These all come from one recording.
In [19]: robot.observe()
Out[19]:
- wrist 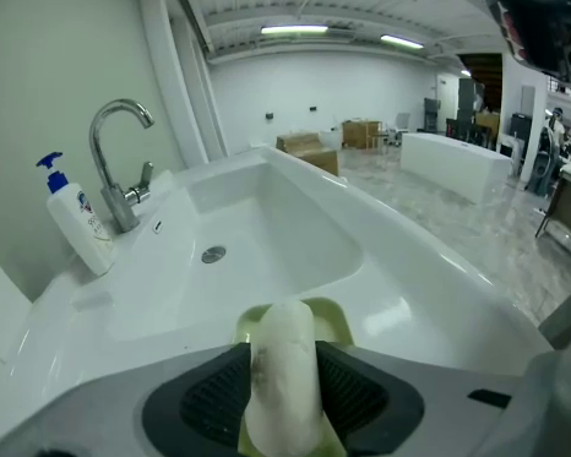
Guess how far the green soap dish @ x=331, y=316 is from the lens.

Approx. 0.14 m

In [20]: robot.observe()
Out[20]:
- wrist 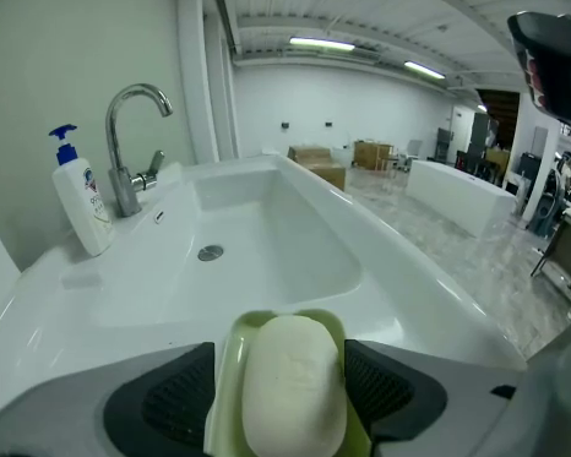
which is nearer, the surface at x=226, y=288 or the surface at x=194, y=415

The surface at x=194, y=415

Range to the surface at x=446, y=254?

Approx. 1.61 m

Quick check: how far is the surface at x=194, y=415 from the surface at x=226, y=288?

Approx. 0.31 m

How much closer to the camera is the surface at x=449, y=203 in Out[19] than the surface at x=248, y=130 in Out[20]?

2.50 m

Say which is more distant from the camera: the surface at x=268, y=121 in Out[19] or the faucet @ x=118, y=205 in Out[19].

The surface at x=268, y=121 in Out[19]

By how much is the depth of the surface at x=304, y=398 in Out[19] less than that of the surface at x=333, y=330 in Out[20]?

0.05 m

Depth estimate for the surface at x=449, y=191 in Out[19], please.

Approx. 2.18 m

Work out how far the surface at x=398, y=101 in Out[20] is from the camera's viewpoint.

Approx. 4.32 m

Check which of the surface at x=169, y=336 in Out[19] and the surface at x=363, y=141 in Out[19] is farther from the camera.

The surface at x=363, y=141 in Out[19]

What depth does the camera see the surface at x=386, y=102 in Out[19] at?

Approx. 4.52 m

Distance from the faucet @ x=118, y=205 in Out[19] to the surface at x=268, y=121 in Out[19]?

Approx. 4.89 m

